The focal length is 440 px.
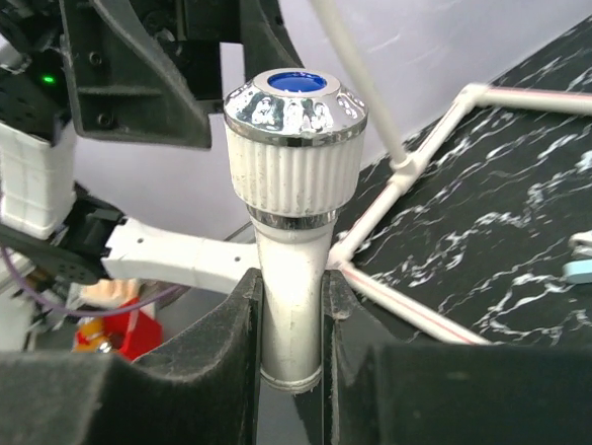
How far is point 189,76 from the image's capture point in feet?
0.905

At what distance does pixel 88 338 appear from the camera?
28.59 inches

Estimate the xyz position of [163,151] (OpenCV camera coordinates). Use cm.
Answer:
(-21.9, -11.7, 74.0)

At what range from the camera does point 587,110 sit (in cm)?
57.7

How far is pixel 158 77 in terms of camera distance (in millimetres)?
202

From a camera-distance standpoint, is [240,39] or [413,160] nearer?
[240,39]

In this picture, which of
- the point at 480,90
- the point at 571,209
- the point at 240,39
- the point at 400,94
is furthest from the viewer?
the point at 400,94

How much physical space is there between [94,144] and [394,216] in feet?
1.586

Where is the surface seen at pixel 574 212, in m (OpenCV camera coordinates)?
(0.336, -0.012, 0.509)

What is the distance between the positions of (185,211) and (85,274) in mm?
314

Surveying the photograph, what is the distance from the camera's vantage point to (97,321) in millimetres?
734

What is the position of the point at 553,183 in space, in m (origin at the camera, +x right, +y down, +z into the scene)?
(0.334, -0.050, 0.549)

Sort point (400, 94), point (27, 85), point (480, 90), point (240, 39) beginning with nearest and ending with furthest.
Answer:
point (240, 39)
point (27, 85)
point (480, 90)
point (400, 94)

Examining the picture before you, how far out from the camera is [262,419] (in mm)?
573

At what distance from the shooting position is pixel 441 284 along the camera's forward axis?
1.803 feet

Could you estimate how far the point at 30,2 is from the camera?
10.99 inches

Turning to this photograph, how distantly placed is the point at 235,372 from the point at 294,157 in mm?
48

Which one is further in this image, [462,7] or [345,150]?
[462,7]

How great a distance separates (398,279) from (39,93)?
453 millimetres

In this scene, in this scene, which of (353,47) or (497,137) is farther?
(497,137)

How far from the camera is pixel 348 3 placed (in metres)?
0.674

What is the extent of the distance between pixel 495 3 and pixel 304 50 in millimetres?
338

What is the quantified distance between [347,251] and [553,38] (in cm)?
52.0
